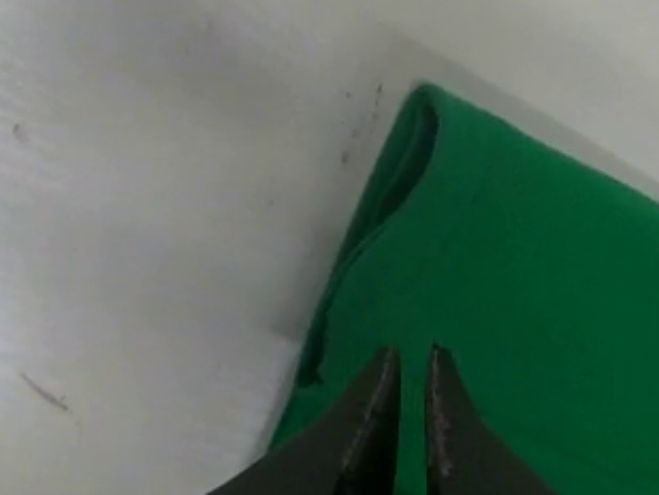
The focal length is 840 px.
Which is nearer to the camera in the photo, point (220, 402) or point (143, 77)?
point (143, 77)

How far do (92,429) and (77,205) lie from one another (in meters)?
0.05

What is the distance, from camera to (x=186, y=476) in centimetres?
20.9

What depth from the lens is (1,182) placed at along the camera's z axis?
18.0 cm

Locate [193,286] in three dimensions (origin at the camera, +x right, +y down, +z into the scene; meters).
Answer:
(-0.030, 0.009, 0.195)

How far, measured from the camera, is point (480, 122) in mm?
191

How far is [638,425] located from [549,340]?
4.5 cm

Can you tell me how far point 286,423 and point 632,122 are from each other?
11.5cm

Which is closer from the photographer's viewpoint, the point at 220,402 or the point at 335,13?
the point at 335,13

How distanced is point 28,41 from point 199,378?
0.267 feet

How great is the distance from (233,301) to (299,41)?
0.199 feet

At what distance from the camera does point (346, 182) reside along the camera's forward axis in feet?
0.64

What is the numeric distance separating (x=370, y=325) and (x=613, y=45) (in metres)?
0.09

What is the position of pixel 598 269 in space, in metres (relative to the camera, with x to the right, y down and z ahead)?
(0.071, 0.006, 0.214)

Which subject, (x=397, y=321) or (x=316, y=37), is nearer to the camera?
(x=316, y=37)

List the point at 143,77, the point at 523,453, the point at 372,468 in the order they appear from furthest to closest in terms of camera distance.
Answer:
the point at 523,453 > the point at 143,77 > the point at 372,468

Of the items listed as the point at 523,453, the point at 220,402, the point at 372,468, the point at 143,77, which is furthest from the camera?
the point at 523,453

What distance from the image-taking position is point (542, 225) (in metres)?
0.21

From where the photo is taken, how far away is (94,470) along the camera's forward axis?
203 millimetres

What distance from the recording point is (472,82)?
0.639ft

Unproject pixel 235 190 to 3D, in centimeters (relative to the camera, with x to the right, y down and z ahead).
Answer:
(-2.0, -1.2, 19.1)

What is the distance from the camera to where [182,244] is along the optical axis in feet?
0.63

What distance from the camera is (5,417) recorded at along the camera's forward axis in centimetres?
19.4
